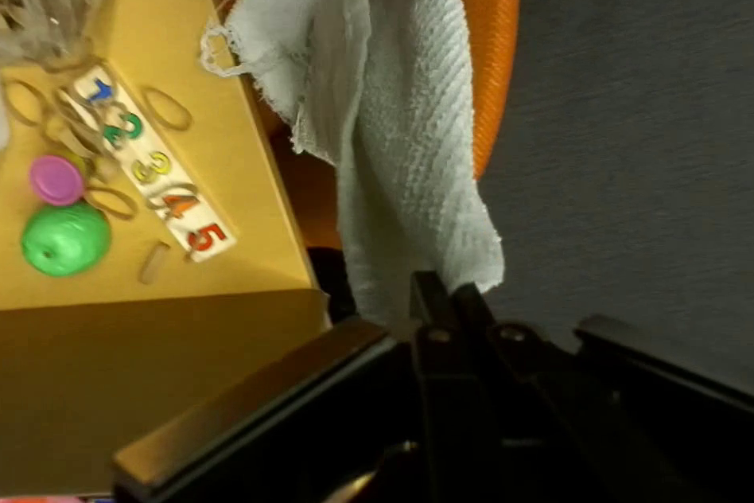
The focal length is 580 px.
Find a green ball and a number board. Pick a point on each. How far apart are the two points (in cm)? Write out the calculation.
Green ball: at (68, 237), depth ≈ 56.1 cm
Number board: at (149, 164), depth ≈ 58.0 cm
Offset in the image plane ≈ 10.2 cm
Depth offset = 58.0 − 56.1 = 1.9 cm
Straight-line distance = √(offset in the image plane² + depth offset²) = √(10.2² + 1.9²) = 10.4 cm
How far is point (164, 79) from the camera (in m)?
0.547
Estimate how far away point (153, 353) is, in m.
0.576
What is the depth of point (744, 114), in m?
1.295
